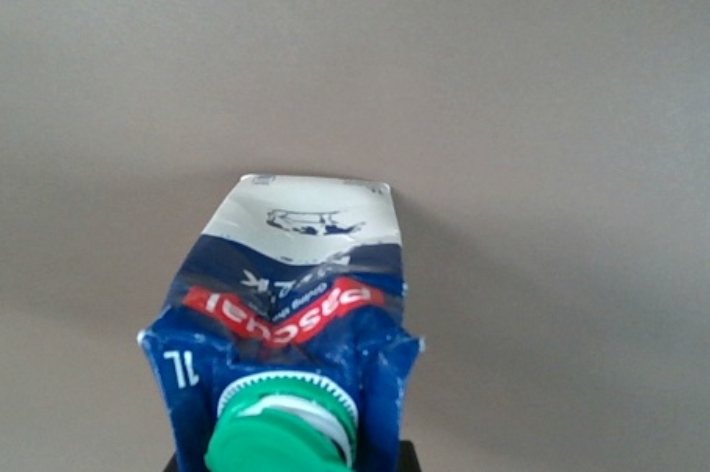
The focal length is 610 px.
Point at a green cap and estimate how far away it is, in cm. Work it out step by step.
Position in the image: (277, 461)
Endpoints: (207, 455), (352, 455)
Apparent size = 352 − 207 = 145 px
Physical size ≈ 2.9 cm
Distance = focal length × physical size / apparent size = 610 × 2.9 / 145 = 12.2 cm
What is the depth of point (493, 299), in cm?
32.3
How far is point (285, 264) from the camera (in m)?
0.181
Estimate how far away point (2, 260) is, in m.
0.327
